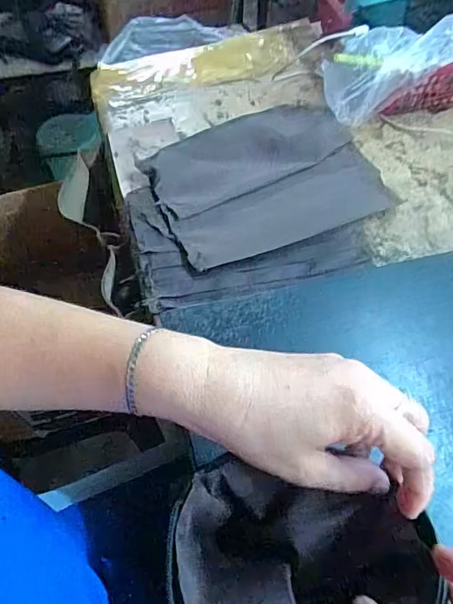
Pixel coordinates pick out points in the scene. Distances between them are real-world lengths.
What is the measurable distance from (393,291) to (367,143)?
0.238 meters

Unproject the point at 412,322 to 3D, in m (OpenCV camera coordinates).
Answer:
(0.164, 0.020, 0.443)

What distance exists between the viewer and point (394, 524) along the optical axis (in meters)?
0.262

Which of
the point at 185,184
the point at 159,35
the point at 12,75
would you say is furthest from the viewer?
the point at 12,75

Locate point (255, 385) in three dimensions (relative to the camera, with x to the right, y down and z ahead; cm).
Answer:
(1.4, 4.2, 23.7)

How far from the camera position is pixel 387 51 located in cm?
56.1

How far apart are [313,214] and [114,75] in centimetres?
39.5

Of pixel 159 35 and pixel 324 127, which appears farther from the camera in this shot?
pixel 159 35

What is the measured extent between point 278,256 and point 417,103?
30.3cm

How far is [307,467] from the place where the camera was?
23.8 centimetres

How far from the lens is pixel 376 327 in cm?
44.0

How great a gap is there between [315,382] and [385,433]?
3.9 cm

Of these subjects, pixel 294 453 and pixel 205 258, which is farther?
pixel 205 258

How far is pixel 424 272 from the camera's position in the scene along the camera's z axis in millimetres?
480

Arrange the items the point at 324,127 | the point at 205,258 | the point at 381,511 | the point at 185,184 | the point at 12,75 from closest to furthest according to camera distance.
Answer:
the point at 381,511, the point at 205,258, the point at 185,184, the point at 324,127, the point at 12,75

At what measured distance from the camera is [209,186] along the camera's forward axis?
1.788ft

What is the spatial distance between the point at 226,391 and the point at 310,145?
1.404 feet

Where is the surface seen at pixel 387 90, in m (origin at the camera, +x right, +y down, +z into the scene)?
(0.178, -0.233, 0.582)

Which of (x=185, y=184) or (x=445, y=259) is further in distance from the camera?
(x=185, y=184)

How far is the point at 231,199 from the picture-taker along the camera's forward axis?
1.767ft

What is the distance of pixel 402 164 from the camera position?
60.0cm

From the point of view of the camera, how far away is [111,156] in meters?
0.607

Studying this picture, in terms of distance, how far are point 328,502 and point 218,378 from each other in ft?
0.347
